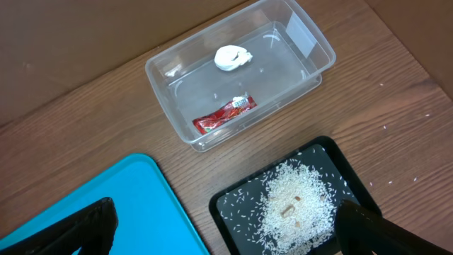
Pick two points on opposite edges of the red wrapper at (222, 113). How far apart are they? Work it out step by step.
Actual size ≈ 13.5 cm
Opposite edges: (196, 128), (252, 98)
Size in the image = √((252 − 196)² + (128 − 98)²) = 64 px
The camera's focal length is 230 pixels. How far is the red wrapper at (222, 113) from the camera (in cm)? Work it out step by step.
Distance from the camera = focal length × actual size ÷ size in the image = 230 × 13.5 ÷ 64 = 48.5 cm
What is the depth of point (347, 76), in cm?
51.2
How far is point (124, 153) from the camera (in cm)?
50.2
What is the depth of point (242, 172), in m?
0.476
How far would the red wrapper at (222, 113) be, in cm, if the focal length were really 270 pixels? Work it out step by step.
Distance from the camera = focal length × actual size ÷ size in the image = 270 × 13.5 ÷ 64 = 57.0 cm
